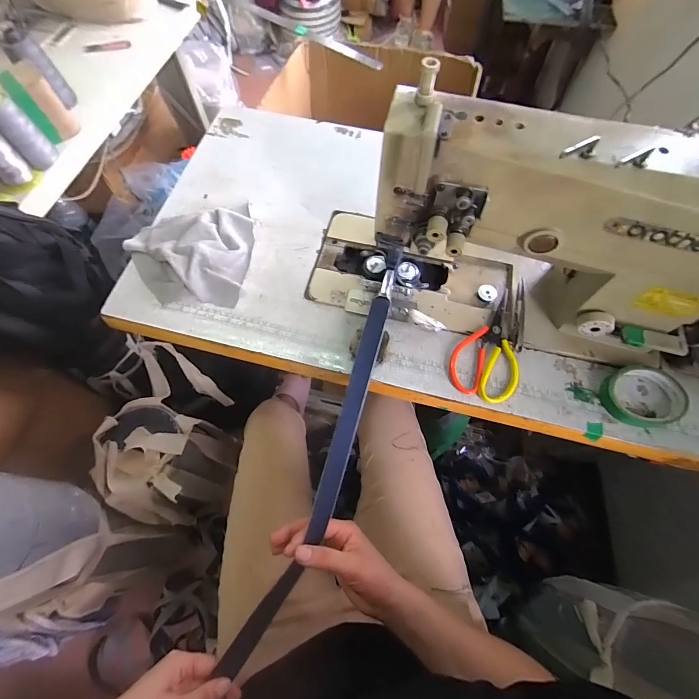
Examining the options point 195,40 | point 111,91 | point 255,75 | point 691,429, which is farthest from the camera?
point 255,75

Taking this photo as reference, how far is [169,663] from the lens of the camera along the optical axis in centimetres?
37.6

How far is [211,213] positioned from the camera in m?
0.559

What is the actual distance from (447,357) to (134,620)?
108.0cm

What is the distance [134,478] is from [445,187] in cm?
79.6

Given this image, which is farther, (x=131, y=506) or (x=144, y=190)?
(x=144, y=190)

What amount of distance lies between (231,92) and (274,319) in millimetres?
1150

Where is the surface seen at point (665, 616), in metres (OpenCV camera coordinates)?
(0.477, 0.403, 0.527)

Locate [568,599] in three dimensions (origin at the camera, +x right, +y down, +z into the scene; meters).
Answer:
(0.477, 0.544, 0.762)

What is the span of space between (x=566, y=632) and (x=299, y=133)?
110.4cm

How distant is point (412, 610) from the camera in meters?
0.367

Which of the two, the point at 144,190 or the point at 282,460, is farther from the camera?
the point at 144,190

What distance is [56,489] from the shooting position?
61.7cm

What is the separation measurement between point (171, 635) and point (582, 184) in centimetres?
126.6

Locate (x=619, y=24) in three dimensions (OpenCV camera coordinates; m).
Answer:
(0.859, -1.034, 1.113)

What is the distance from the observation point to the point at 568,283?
18.98 inches

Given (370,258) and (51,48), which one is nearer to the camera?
(370,258)

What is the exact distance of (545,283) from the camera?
533 millimetres

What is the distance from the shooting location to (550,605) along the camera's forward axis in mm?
805

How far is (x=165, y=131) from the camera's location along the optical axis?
1400mm

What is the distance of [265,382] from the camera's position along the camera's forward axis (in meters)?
1.089

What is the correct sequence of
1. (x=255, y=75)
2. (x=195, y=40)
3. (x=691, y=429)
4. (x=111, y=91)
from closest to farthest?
1. (x=691, y=429)
2. (x=111, y=91)
3. (x=195, y=40)
4. (x=255, y=75)

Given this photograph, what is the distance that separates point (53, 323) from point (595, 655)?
3.441ft
